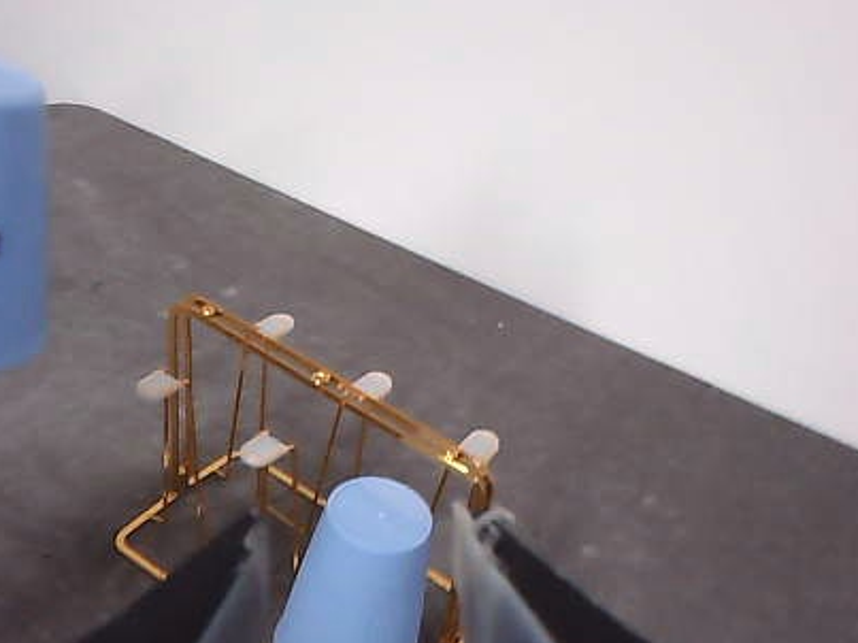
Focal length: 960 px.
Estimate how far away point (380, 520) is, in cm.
48.4
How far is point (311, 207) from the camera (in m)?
1.035
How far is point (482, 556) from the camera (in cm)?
11.8
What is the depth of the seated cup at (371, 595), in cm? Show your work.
Actual size ≈ 7.1 cm
Edges: (292, 585), (425, 602)
Size in the image = sqrt((425 - 292)^2 + (602 - 585)^2) = 134 px
Depth = focal length * actual size / size in the image = 960 * 7.1 / 134 = 50.9 cm
